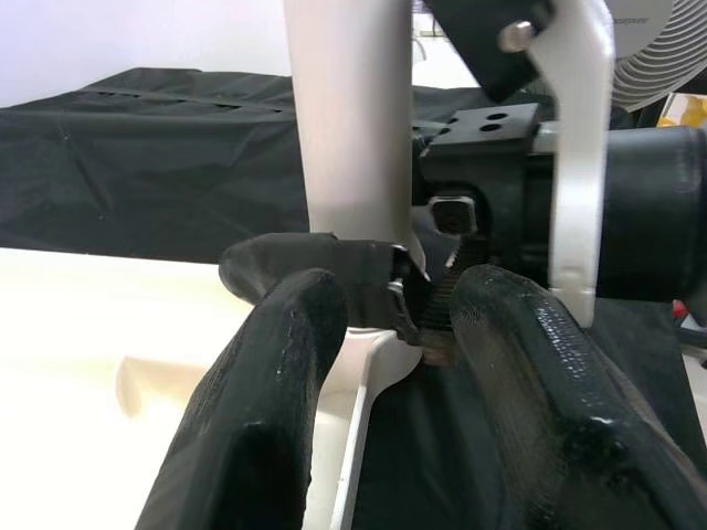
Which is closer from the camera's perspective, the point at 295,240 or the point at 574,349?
the point at 574,349

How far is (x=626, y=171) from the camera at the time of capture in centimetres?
10.5

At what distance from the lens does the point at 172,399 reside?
0.555 feet

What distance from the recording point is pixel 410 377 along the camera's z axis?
0.624 feet

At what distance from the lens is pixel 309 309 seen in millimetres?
80

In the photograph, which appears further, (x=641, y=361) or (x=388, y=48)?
(x=641, y=361)

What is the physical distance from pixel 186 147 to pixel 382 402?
11.01 inches

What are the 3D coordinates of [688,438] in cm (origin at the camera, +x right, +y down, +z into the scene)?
(11.4, 6.0, 15.4)

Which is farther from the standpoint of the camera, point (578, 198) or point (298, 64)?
point (298, 64)

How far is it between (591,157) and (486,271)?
0.112 feet

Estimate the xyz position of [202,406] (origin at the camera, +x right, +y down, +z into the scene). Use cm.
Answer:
(-2.1, 1.9, 6.1)

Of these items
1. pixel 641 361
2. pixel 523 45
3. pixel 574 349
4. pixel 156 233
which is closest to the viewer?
pixel 574 349

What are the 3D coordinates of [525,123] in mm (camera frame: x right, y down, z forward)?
(46, -39, 122)

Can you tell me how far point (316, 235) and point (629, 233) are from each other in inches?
3.08

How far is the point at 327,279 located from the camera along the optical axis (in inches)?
3.75

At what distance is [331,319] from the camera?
0.095 m

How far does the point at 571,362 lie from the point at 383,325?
0.228 feet

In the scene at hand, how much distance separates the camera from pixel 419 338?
0.131 m

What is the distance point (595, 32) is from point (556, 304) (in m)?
0.057

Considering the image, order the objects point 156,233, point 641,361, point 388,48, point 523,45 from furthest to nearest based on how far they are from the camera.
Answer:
1. point 156,233
2. point 641,361
3. point 388,48
4. point 523,45

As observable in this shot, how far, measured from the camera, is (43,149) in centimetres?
36.3

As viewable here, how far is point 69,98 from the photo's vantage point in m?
0.448

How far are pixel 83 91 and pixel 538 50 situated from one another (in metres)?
0.521
